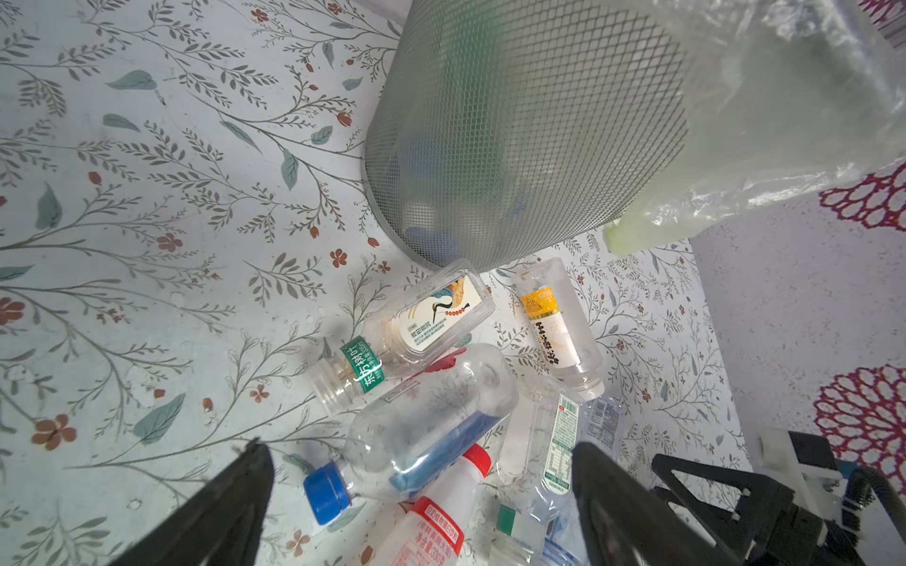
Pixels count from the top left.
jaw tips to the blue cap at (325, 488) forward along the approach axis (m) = 0.069
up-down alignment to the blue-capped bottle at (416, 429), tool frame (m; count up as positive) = -0.102
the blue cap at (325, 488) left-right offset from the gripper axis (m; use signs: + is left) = 0.064
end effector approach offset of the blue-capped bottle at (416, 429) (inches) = 3.8
